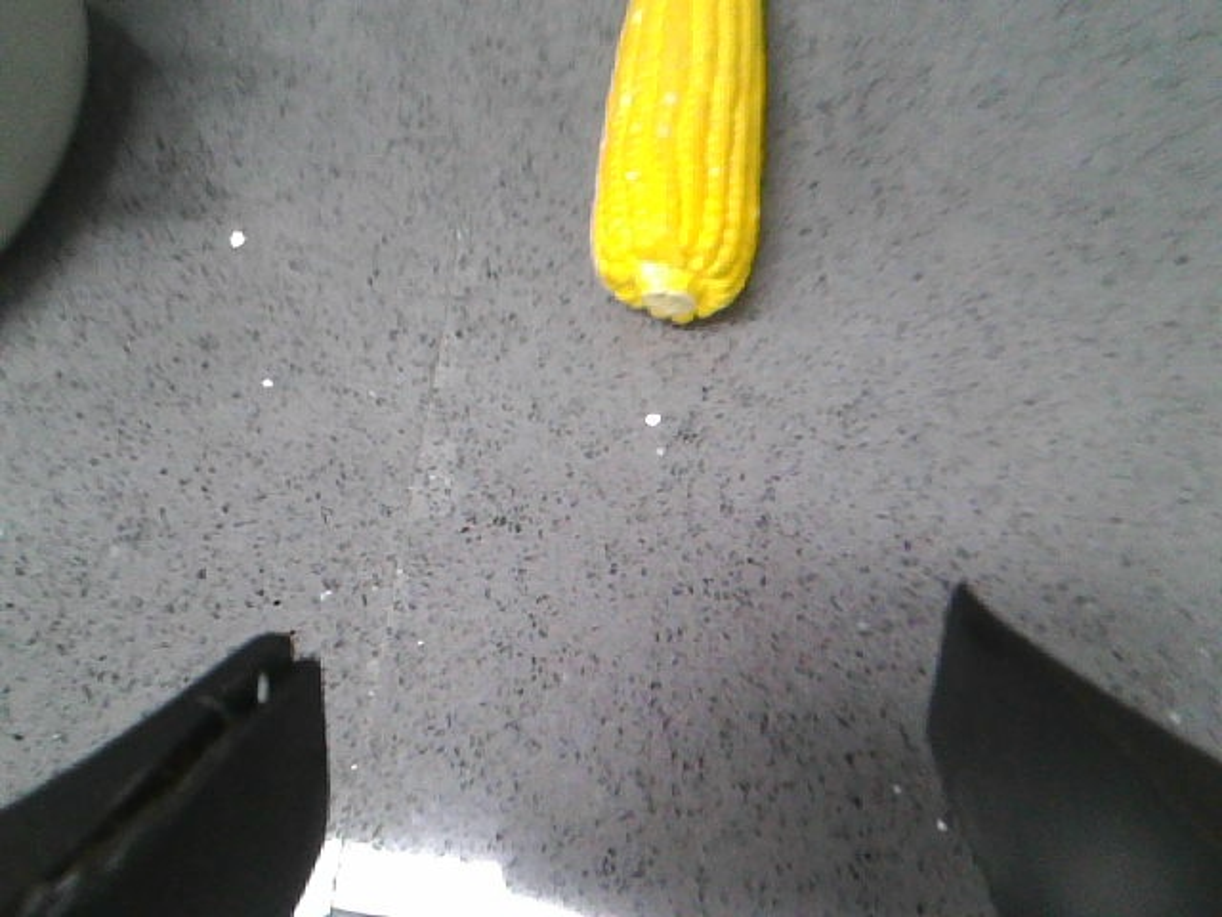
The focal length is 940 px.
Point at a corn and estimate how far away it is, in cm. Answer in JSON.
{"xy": [680, 153], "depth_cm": 27.8}
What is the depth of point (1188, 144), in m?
0.321
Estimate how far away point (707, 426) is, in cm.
29.6
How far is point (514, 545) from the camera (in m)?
0.286
